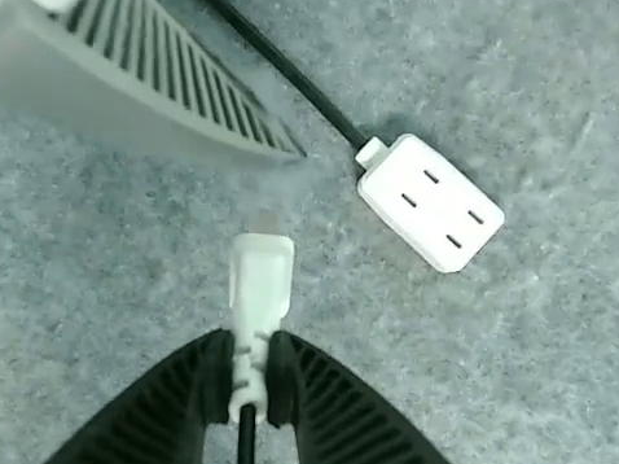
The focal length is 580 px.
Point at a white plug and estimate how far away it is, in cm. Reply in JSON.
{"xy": [411, 185], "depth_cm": 20.9}
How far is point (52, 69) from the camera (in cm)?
9.8
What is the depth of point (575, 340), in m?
0.227
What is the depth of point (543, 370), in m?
0.226
